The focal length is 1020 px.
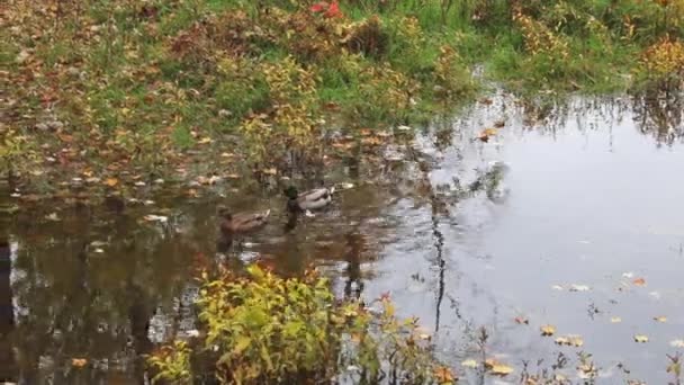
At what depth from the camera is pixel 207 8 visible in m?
15.0

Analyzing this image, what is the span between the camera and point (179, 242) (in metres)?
8.70

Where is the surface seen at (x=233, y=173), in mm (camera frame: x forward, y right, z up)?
(10398, -1103, 189)

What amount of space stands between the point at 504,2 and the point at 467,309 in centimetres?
883

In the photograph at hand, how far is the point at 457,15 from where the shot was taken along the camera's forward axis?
50.3 ft

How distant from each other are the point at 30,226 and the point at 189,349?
3.02 metres

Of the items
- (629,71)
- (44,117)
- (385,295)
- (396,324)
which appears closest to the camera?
(396,324)

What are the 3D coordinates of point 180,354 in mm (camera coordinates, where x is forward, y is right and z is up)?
(6016, -948, -948)

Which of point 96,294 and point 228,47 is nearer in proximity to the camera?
point 96,294

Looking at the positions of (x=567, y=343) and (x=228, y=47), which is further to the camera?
(x=228, y=47)

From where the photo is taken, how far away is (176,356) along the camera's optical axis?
6.24 metres

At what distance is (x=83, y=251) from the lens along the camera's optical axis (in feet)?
27.8

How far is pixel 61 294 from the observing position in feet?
25.3

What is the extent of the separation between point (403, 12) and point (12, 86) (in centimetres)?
572

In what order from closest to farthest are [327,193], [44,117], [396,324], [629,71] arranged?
[396,324]
[327,193]
[44,117]
[629,71]

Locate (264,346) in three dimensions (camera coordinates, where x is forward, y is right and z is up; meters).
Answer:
(5.93, -0.45, -0.89)

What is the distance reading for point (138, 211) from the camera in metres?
9.34

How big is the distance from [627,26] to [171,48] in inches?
260

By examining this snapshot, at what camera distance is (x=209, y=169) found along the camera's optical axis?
34.5 ft

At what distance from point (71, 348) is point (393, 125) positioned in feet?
19.6

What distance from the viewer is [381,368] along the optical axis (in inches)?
251

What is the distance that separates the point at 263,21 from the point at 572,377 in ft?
29.2

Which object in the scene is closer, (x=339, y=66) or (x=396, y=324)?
(x=396, y=324)
